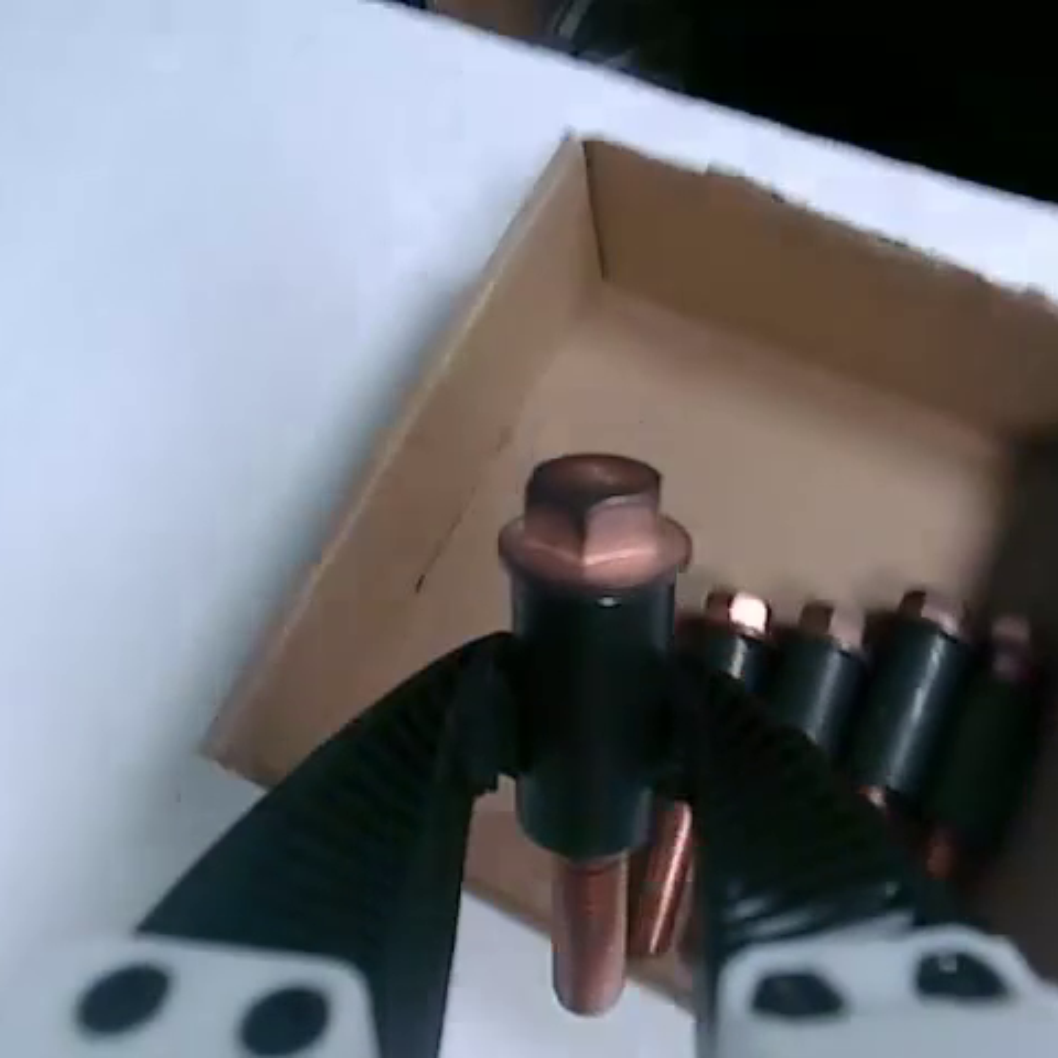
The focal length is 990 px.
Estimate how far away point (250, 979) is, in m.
0.075
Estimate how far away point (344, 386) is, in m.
0.289
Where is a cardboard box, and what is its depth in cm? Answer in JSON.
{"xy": [865, 419], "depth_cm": 26.9}
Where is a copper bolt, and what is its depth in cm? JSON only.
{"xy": [591, 887], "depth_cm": 14.2}
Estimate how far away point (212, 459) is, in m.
0.285
